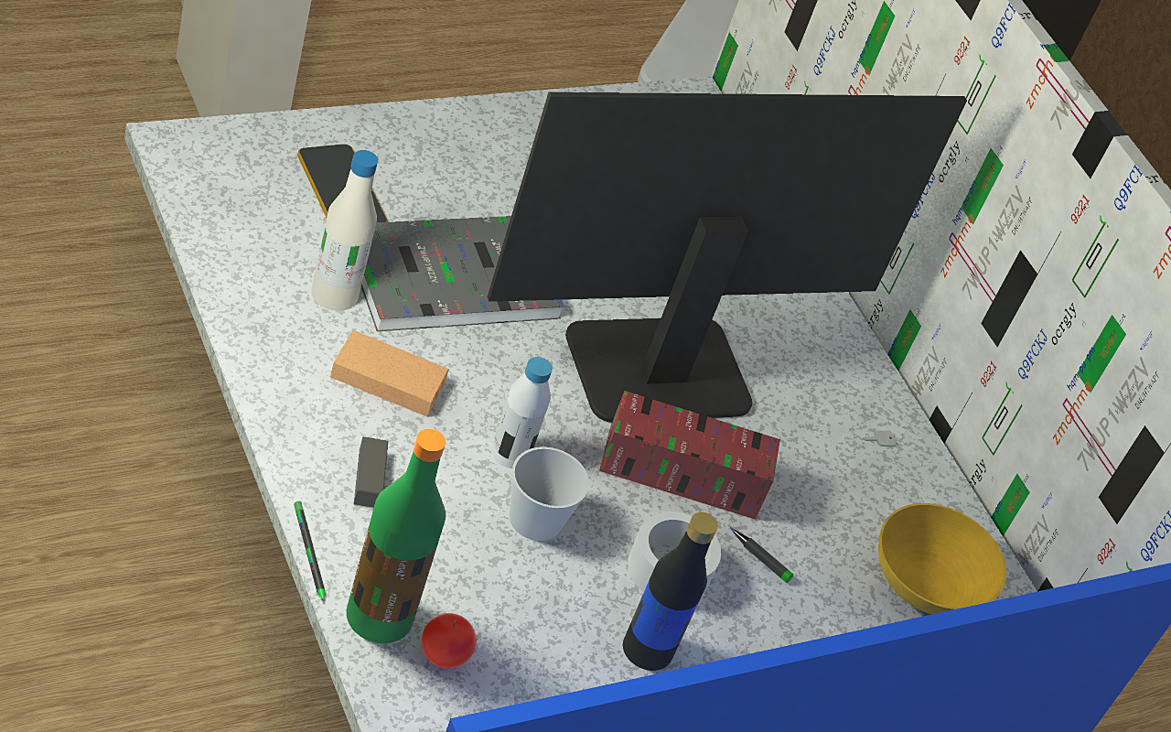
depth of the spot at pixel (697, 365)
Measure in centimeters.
Approx. 277 cm
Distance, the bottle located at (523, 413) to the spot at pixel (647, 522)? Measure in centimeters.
Approx. 19 cm
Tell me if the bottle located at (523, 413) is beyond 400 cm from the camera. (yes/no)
No
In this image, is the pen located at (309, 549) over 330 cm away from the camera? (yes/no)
No
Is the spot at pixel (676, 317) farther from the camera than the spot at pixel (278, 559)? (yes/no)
No
